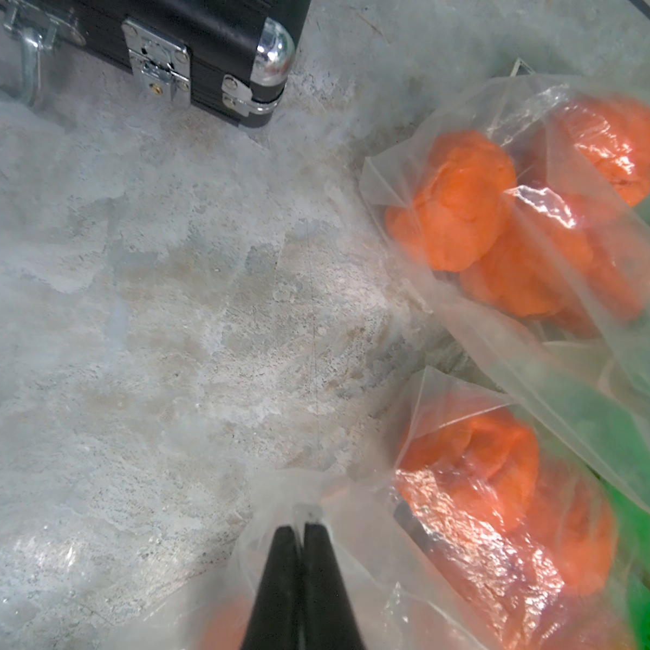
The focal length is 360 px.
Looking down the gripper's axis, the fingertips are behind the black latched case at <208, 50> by 4.6 in.
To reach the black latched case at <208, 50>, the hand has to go left.
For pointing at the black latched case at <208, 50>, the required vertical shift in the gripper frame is up.
